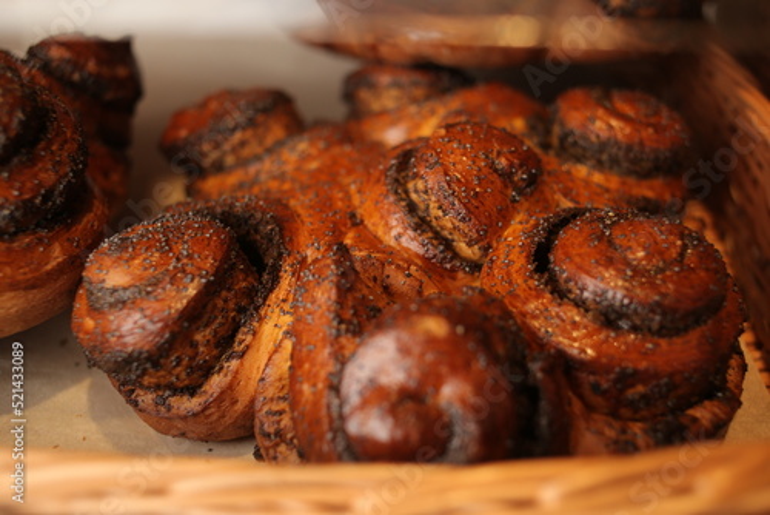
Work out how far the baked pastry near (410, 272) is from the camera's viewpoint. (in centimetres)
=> About 37 centimetres.
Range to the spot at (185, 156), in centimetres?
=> Depth: 48 centimetres.
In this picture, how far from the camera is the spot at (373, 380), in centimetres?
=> Roughly 31 centimetres from the viewpoint.
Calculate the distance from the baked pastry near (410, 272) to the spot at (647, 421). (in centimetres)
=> Around 10 centimetres, point to point.
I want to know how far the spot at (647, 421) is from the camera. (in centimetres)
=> Roughly 35 centimetres from the viewpoint.
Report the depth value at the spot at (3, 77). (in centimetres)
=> About 38 centimetres.
